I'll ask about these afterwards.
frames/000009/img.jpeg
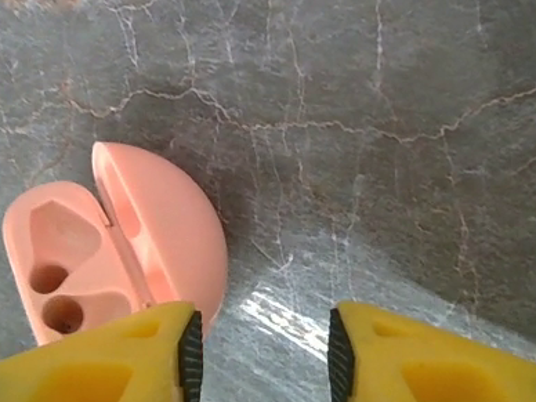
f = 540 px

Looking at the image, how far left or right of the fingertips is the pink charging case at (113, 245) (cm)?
Left: 3.1 centimeters
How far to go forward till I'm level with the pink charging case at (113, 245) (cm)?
About 1.9 centimeters
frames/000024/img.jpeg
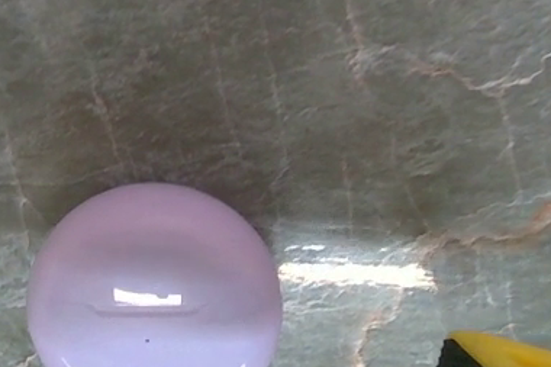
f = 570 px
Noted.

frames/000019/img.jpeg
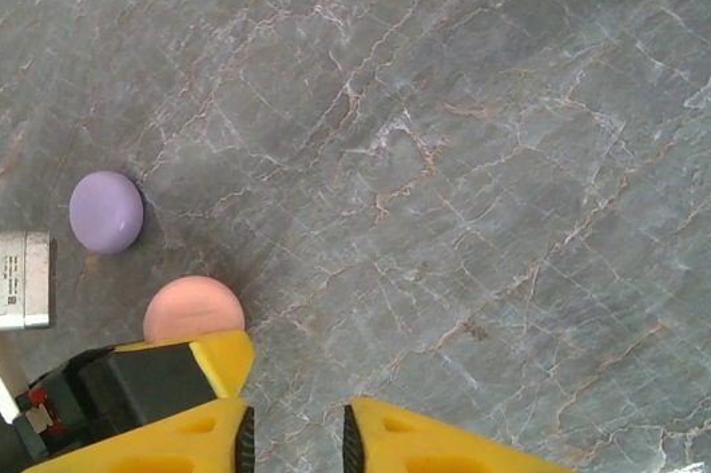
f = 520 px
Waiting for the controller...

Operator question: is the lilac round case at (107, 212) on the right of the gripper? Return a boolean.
False
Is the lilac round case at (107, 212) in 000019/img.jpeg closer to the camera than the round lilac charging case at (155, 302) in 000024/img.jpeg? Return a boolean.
False
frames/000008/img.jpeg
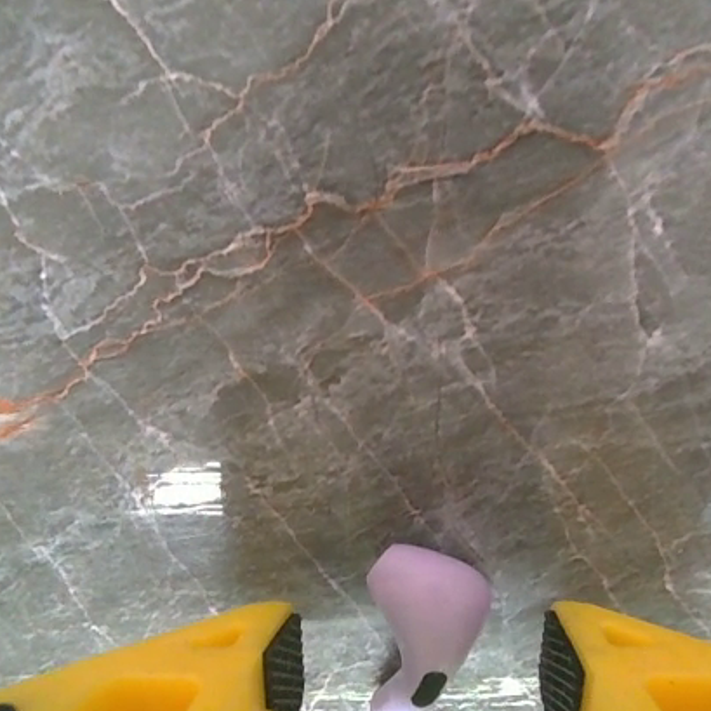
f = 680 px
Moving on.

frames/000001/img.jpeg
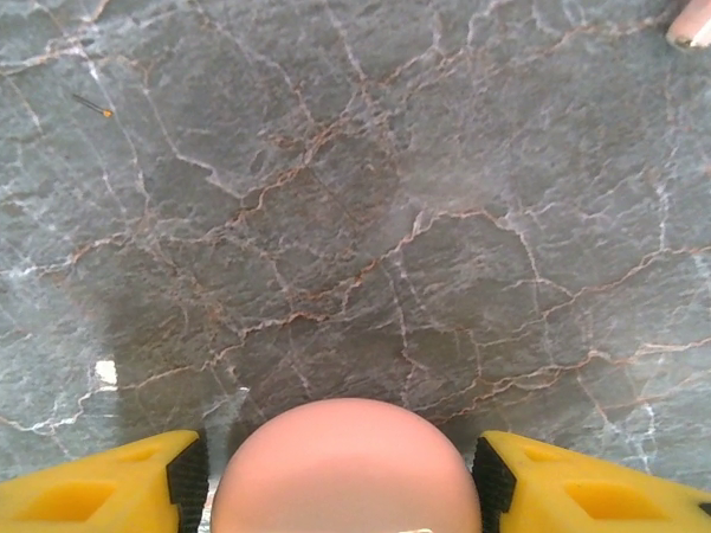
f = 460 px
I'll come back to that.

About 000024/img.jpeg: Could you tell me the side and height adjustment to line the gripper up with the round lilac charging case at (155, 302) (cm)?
Left: 0.9 centimeters / up: 0.2 centimeters
